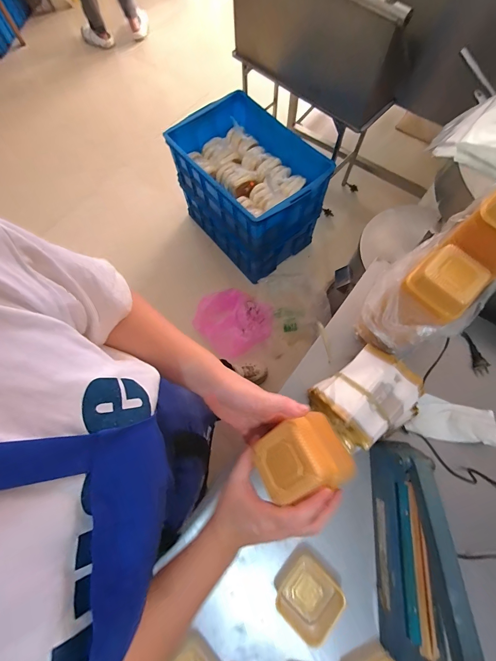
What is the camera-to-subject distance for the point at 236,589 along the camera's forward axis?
51.6cm

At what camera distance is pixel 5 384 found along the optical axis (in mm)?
174

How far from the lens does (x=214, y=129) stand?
1.331 meters

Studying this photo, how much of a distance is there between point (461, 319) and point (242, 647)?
612 mm

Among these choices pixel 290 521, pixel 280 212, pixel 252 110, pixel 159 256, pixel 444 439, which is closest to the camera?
pixel 290 521

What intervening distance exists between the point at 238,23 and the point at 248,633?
6.407 ft

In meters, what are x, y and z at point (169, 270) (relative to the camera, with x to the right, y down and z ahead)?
(-0.486, -0.377, 1.856)

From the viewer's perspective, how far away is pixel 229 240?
5.059 feet

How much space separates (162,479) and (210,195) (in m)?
1.240

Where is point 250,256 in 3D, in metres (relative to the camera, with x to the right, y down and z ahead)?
(0.011, -0.331, 1.321)

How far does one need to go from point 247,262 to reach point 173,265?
0.647m

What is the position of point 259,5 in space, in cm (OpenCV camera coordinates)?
(4.8, -132.5, 118.2)

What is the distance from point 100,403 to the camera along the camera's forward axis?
8.65 inches

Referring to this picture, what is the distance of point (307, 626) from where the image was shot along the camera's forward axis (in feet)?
1.619

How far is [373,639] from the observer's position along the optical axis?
0.489 m

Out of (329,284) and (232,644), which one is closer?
(232,644)

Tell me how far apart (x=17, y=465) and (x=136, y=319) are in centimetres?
24.2

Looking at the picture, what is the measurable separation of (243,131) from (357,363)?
52.13 inches

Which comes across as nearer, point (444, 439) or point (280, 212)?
point (444, 439)

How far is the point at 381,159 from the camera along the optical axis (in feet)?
6.740

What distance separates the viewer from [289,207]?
112.8 cm

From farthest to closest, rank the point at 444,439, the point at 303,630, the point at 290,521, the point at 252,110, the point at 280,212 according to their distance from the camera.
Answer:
the point at 252,110
the point at 280,212
the point at 444,439
the point at 303,630
the point at 290,521
